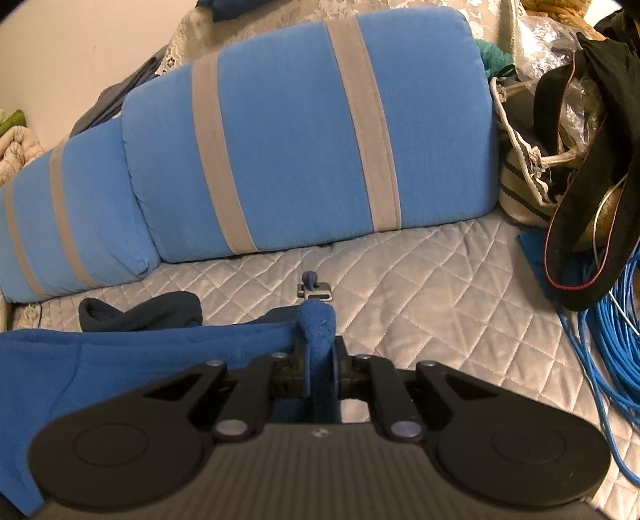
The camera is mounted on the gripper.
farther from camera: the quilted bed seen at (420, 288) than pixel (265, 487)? Yes.
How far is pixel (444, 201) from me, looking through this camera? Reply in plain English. From the lens, pixel (444, 201) is about 40.5cm away.
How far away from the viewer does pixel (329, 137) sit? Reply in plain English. The depth at pixel (329, 137) is 37.2cm.
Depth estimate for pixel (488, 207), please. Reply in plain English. The picture puts pixel (488, 207) at a depth of 40.8cm.
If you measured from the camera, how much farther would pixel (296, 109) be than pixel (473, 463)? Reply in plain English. With pixel (473, 463) set to zero depth, pixel (296, 109) sits at 31.6cm.
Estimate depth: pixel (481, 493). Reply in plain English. The z-distance from the camera to pixel (481, 493) is 3.6cm.
